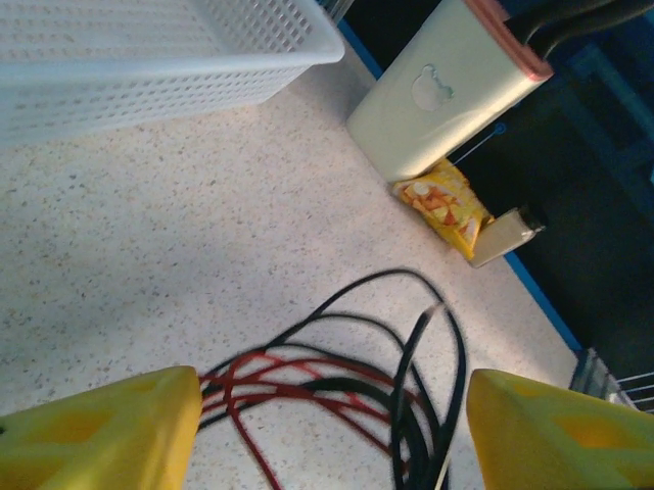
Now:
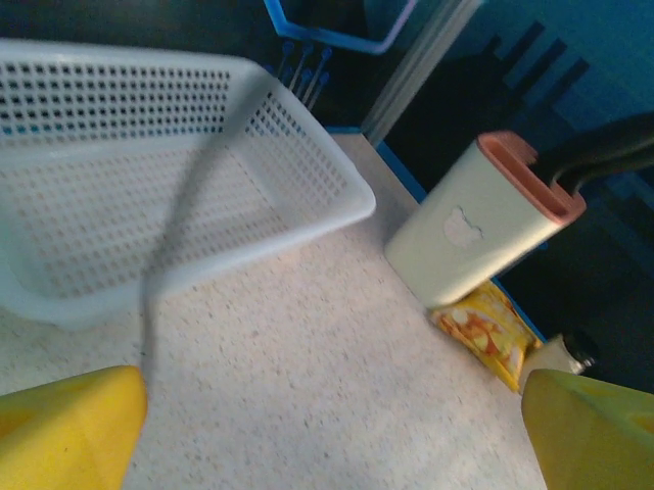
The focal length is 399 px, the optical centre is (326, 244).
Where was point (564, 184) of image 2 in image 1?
[536, 47]
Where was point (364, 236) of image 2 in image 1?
[325, 107]
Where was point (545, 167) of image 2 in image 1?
[520, 25]
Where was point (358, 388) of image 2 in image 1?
[322, 245]
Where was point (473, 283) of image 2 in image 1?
[438, 153]
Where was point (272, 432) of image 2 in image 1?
[235, 276]
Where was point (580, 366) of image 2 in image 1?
[532, 233]
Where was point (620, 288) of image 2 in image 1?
[569, 170]
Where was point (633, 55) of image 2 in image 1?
out of view
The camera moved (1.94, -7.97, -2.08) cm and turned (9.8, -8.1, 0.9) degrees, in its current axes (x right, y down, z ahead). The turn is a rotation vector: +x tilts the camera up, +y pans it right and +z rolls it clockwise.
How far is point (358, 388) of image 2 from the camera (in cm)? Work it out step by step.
Same point in image 1: (322, 245)
Lens distortion: small
Without the rotation = (322, 245) rotated by (-9.8, 8.1, -0.9) degrees = (380, 314)
Parallax in y = 314 − 388 = -74 px
Pixels from centre = 314 − 244 = 70 px
Depth = (focal length × move down − pixels from centre × move ahead) / parallax = (399 × (-7.97) − 70 × (-2.08)) / (-74) = (-3180.03 − (-145.6)) / (-74) = -3034.43 / (-74) = 41.0 cm
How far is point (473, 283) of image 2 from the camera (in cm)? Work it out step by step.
Same point in image 1: (438, 153)
Lens distortion: small
Without the rotation = (438, 153) rotated by (-9.8, 8.1, -0.9) degrees = (497, 218)
Parallax in y = 218 − 283 = -65 px
Pixels from centre = 218 − 244 = -26 px
Depth = (focal length × move down − pixels from centre × move ahead) / parallax = (399 × (-7.97) − (-26) × (-2.08)) / (-65) = (-3180.03 − 54.08) / (-65) = -3234.11 / (-65) = 49.8 cm
